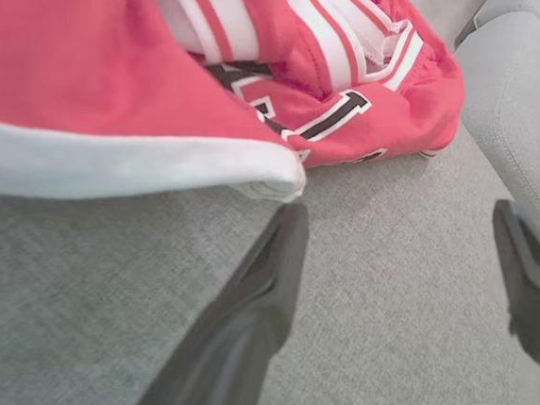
Which sits closer to the camera, pixel (236, 305) or the garment at (30, 8), in this frame?
pixel (236, 305)
depth of pixel (68, 376)
Its depth is about 130 mm.
How far into the scene is pixel (431, 379), counting from the camera?
Looks like 199 mm.
From where the camera sits, does pixel (464, 25) lie nearer than pixel (129, 287)?
No.
Pixel (186, 37): less than 200 mm from camera?
Yes.
Camera distance of pixel (164, 27)?
It's roughly 133 mm from the lens.
Calculate the distance from pixel (68, 376) to the garment at (30, 8).
Looks like 86 mm.
